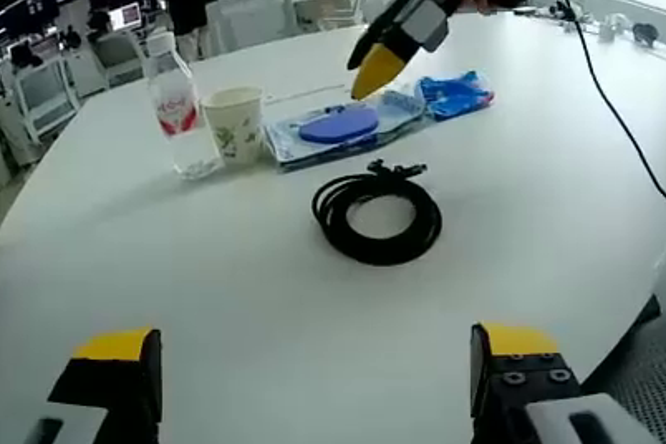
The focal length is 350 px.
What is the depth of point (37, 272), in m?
0.291
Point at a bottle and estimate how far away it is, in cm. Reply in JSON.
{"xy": [174, 96], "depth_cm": 35.4}
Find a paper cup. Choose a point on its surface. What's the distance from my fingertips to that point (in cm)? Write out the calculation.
Where the fingertips would meet: at (308, 311), depth ≈ 12.4 cm
Paper cup: at (232, 110), depth ≈ 37.2 cm
Ahead = object depth - fingertip depth = 37.2 - 12.4 = 24.8 cm
Right of the fingertips ≈ -8.8 cm
Down from the fingertips ≈ -12.4 cm
Distance = sqrt(ahead^2 + right^2 + down^2) = sqrt(24.8^2 + (-8.8)^2 + (-12.4)^2) = 29.1 cm
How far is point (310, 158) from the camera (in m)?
0.400
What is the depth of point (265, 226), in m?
0.319
